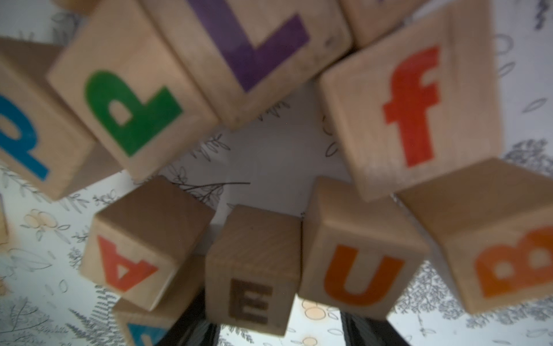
The separation between the fingertips and the plain block located at column 365, row 250 measures 2.3 inches.
You point straight at the pale wooden block located at column 118, row 75 after moving 1.4 inches left and 3.4 inches up.
